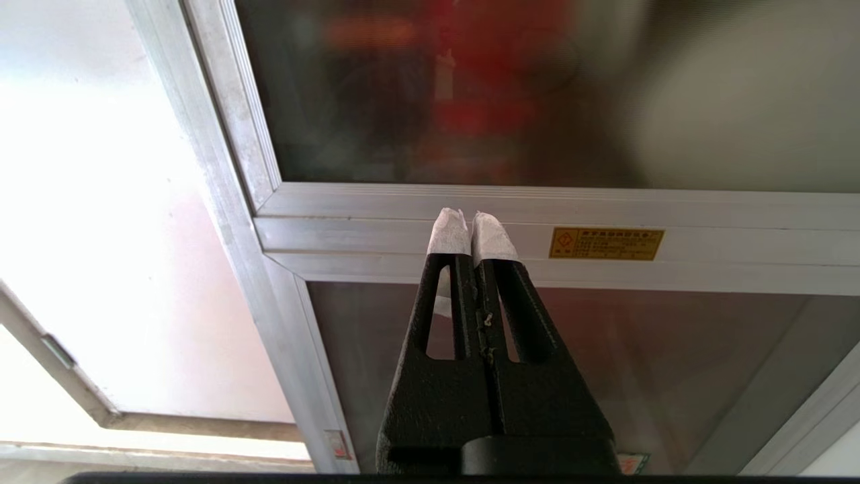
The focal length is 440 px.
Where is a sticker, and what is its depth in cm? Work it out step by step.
Pixel: (580, 243)
Opposite edges: (551, 241), (659, 245)
Span in the image = sqrt((659 - 551)^2 + (245 - 241)^2) = 108 px
Actual span ≈ 9.0 cm
Distance = focal length * actual span / span in the image = 440 * 9.0 / 108 = 36.7 cm
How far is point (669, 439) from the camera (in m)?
0.556
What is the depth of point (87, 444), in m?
1.126
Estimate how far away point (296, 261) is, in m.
0.412
